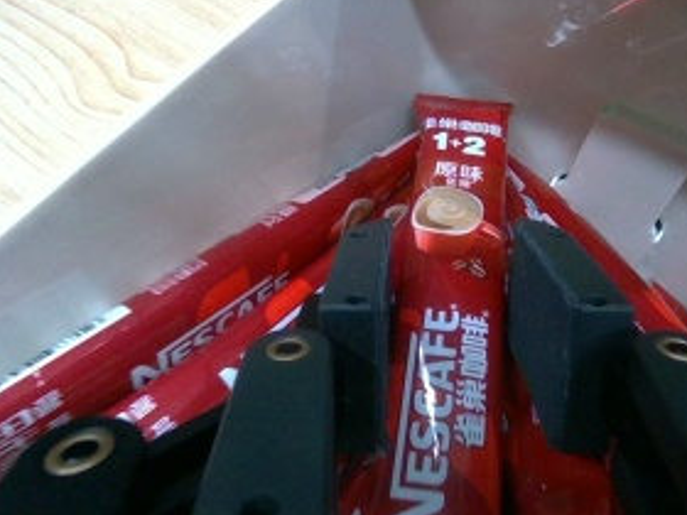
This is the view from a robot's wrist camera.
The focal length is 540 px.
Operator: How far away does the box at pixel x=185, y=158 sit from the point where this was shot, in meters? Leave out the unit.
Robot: 0.097
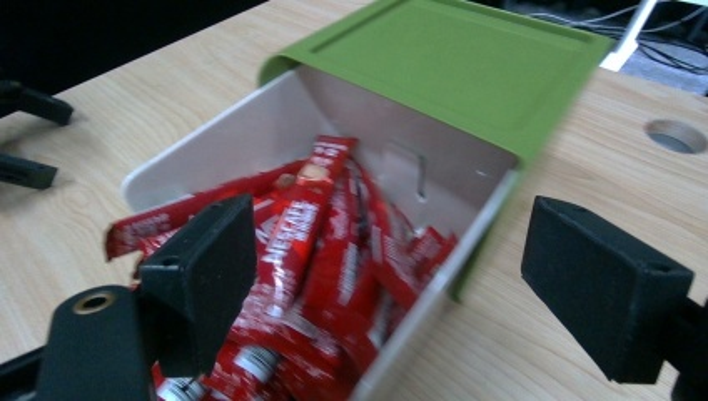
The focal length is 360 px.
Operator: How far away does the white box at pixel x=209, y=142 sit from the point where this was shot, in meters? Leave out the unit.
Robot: 0.183
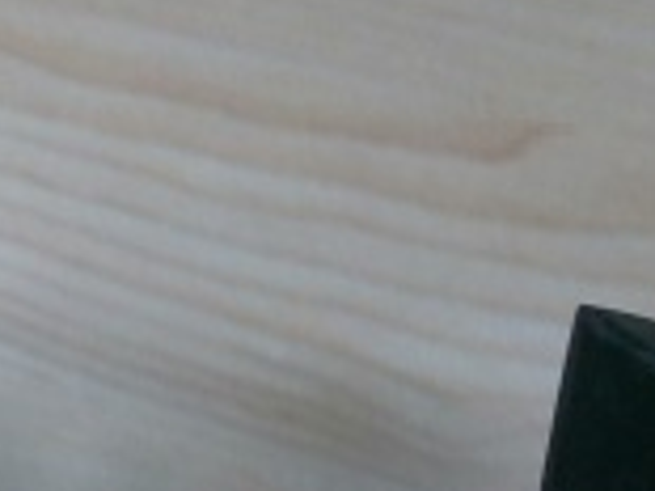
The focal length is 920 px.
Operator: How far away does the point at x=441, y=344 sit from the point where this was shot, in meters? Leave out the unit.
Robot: 0.167
